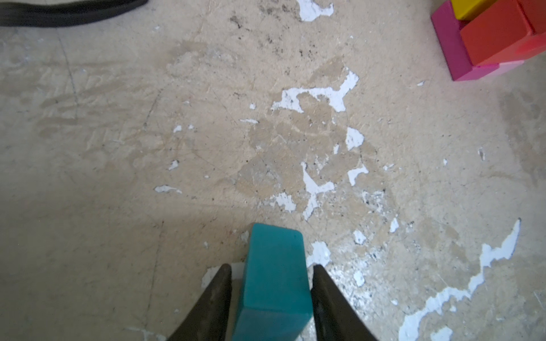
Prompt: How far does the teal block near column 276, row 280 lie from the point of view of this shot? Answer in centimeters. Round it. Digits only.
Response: 8

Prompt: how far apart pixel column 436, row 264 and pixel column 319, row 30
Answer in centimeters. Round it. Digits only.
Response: 17

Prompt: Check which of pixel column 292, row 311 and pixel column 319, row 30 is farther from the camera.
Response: pixel column 319, row 30

